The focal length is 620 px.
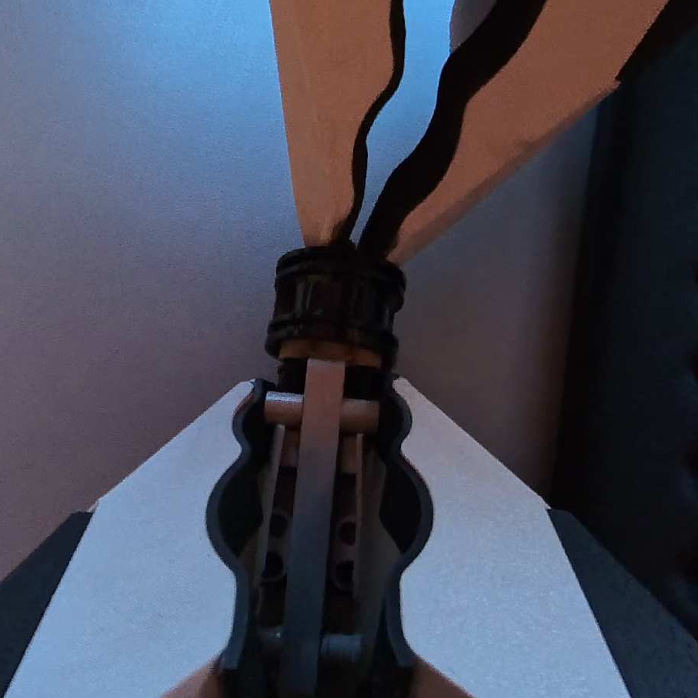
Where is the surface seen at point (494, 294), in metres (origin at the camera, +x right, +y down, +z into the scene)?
(0.037, -0.013, 0.166)

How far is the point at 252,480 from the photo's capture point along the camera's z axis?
0.106 m

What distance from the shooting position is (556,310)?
16.4 cm

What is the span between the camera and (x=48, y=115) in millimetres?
193

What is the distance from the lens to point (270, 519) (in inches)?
4.91

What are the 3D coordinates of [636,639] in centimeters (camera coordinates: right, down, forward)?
(3.4, 3.5, 7.0)

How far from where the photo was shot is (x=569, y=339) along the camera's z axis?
0.528 ft

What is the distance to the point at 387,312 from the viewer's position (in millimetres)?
139

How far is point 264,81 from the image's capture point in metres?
0.198

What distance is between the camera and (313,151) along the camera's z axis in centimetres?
12.1

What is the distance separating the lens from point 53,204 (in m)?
0.180
